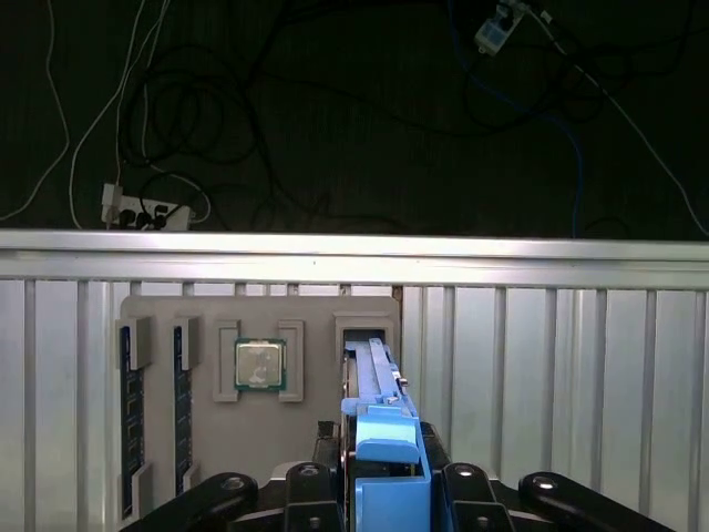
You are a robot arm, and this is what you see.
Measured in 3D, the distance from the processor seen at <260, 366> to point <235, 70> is 105.5 cm.
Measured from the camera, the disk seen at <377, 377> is 18.5 cm away.
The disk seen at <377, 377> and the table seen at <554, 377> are 21.6 cm apart.
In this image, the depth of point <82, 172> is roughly 115.5 cm.
